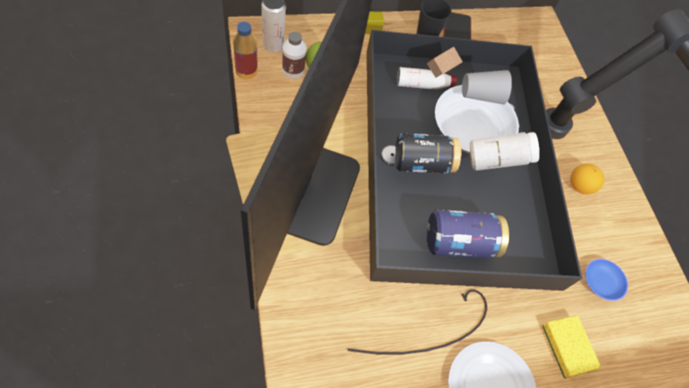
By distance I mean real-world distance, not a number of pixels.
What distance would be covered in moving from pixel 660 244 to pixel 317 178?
0.77m

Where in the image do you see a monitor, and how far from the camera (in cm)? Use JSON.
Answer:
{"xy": [302, 155], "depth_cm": 82.5}

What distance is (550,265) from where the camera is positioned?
110.5 centimetres

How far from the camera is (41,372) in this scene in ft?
5.01

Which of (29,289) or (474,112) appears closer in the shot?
(474,112)

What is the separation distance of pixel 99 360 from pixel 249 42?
3.432 feet

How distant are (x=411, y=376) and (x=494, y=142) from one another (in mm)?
493

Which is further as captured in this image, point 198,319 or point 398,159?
point 198,319

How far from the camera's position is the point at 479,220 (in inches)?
40.66

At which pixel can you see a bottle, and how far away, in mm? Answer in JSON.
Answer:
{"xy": [424, 79], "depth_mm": 1257}

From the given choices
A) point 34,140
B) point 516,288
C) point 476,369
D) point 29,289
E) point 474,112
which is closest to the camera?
point 476,369

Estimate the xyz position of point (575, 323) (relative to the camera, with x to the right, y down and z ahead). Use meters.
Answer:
(0.445, 0.249, 1.024)

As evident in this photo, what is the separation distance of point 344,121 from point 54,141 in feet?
4.01

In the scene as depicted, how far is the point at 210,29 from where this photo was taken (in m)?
2.23

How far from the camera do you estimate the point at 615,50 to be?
8.116 ft

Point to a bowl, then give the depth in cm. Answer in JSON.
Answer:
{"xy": [473, 118], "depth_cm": 126.3}

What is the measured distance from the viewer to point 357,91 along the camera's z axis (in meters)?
1.27

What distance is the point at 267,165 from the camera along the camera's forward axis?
60.4cm

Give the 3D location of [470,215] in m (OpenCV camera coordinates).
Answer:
(0.246, 0.043, 1.040)

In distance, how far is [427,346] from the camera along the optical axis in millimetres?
995
